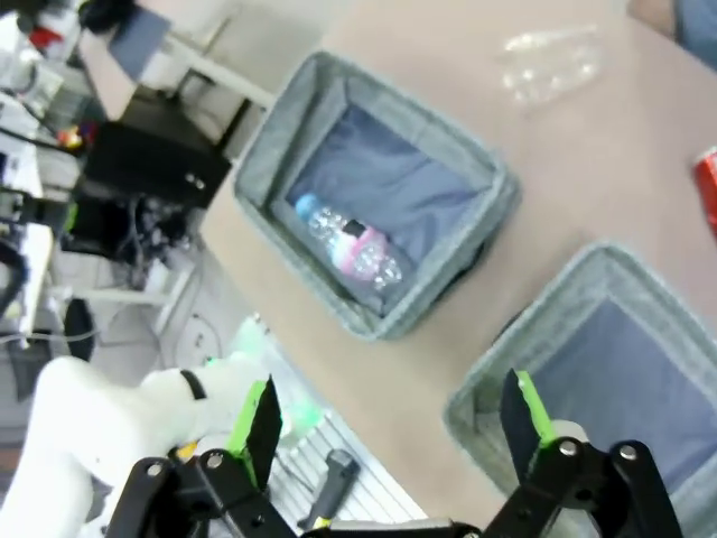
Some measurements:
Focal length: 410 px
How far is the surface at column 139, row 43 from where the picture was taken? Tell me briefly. Estimated at 125.3 centimetres.
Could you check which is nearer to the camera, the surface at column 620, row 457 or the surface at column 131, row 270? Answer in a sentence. The surface at column 620, row 457 is closest.
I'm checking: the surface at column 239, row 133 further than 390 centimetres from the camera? no
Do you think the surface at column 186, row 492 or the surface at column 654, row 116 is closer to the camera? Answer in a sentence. The surface at column 186, row 492 sits closer.
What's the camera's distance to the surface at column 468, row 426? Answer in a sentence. That's 37.3 centimetres.
